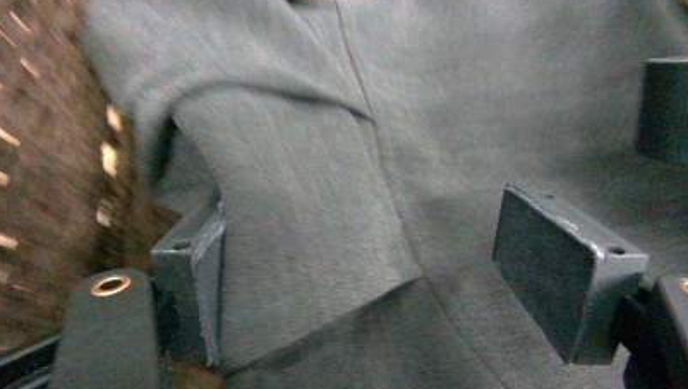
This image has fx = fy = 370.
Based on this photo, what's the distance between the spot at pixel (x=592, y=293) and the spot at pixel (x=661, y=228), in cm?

roughly 8.5 cm

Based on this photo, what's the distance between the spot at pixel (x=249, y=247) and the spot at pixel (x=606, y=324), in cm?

roughly 7.6 cm

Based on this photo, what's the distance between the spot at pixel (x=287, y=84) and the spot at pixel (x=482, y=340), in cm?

roughly 9.4 cm

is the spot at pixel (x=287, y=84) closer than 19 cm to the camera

yes

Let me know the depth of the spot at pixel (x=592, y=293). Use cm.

6.5 cm.

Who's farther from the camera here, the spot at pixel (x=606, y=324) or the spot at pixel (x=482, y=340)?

That's the spot at pixel (x=482, y=340).

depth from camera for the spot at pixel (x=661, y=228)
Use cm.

About 12.3 cm from the camera.

